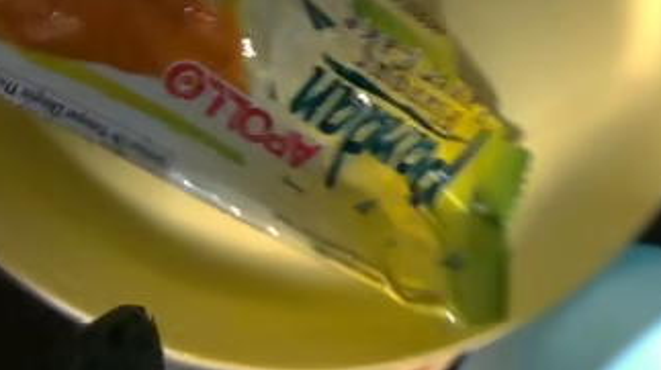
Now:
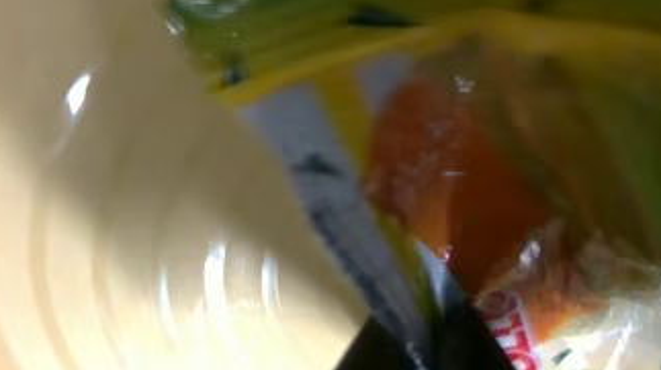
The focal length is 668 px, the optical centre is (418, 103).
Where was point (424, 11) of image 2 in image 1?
moved
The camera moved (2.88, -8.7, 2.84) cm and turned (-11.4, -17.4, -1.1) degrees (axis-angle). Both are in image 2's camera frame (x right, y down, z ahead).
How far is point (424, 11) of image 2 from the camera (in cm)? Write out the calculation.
Same point in image 1: it moved, so can't triangulate
Depth ≈ 8.2 cm
